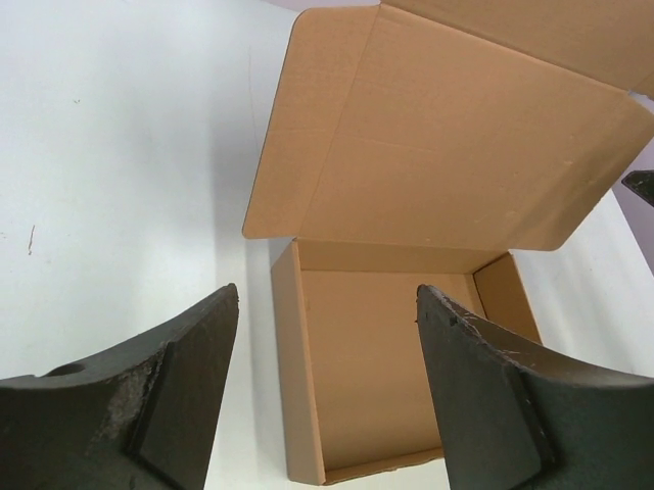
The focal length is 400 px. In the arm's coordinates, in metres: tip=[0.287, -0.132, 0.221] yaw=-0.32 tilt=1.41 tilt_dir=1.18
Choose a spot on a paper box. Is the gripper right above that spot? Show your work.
Paper box: pixel (388, 379)
Where the gripper would land: (221, 385)
Gap right in the image ≈ 0.155 m
Gap up in the image ≈ 0.016 m
Image right, in the arm's axes = (cos(yaw), sin(yaw)) = (cos(-0.32), sin(-0.32)) = (0.949, -0.315)
Image up, in the arm's axes = (-sin(yaw), cos(yaw)) = (0.315, 0.949)
Move = gap right × image right + gap up × image up = 0.155 × (0.949, -0.315) + 0.016 × (0.315, 0.949) = (0.152, -0.034) m
Target = tip + move = (0.287, -0.132) + (0.152, -0.034) = (0.439, -0.166) m
Length of the move = √(0.152² + (-0.034)²) = 0.156 m
Lined up (within 0.02 m)? 0.156 ≥ 0.02, so no
